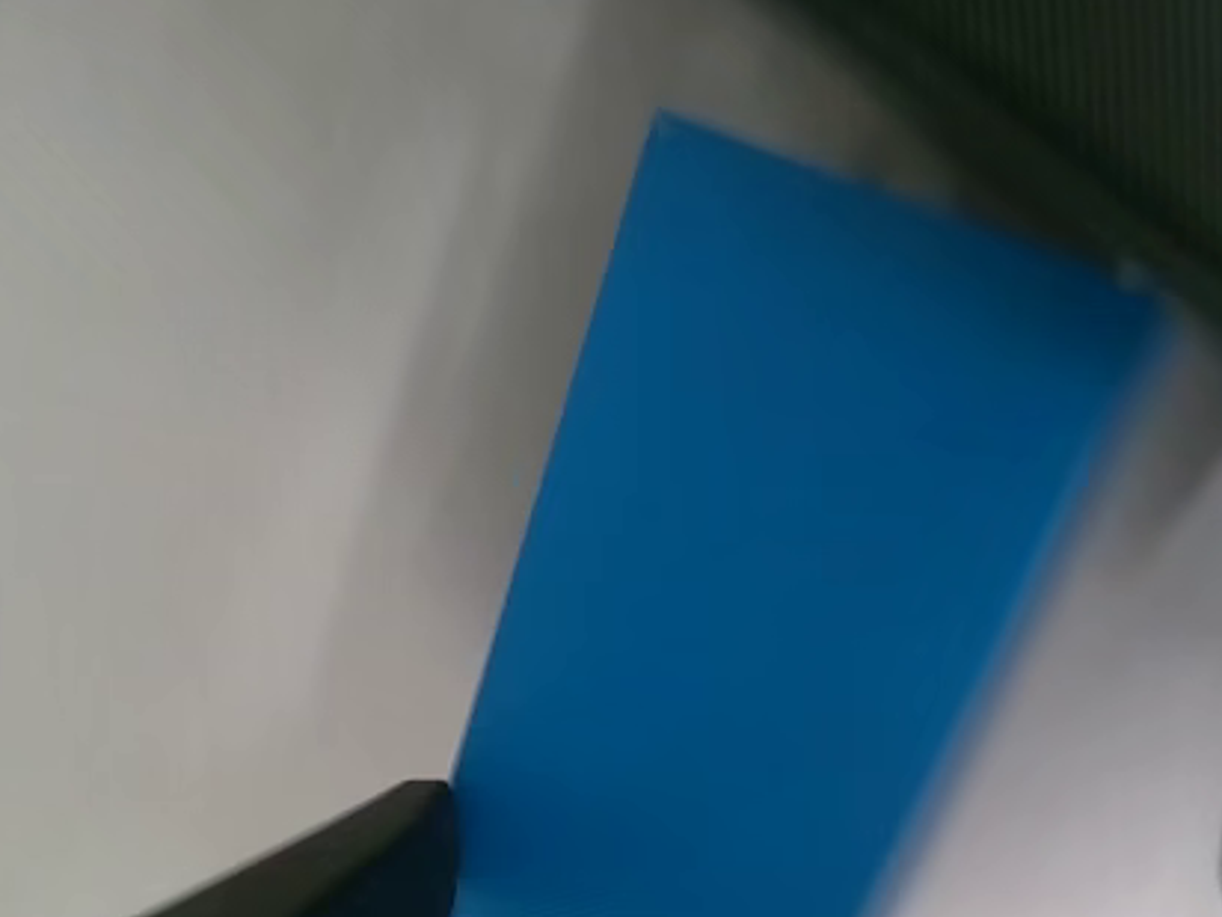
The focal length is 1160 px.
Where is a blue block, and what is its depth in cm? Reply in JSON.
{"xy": [843, 408], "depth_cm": 9.5}
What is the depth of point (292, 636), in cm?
16.7
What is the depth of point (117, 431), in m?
0.16
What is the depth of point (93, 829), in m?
0.18
